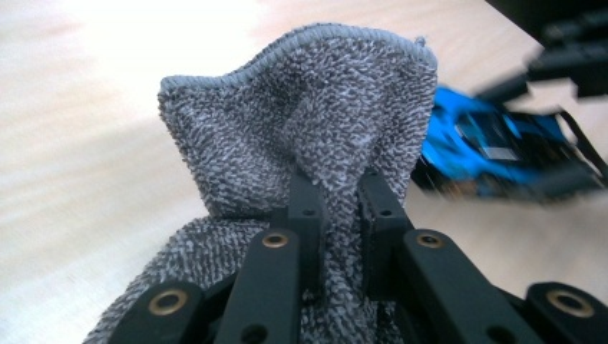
Q1. How much distance separates the camera from the cloth at x=309, y=129 (cm)?
A1. 9.6 cm

Q2. Quick one: pixel x=494, y=63 or the car at x=495, y=146, which is farther out from the camera?
A2. Pixel x=494, y=63

Q3. Pixel x=363, y=15 or pixel x=212, y=169: which one is farther away from the camera?
A3. Pixel x=363, y=15

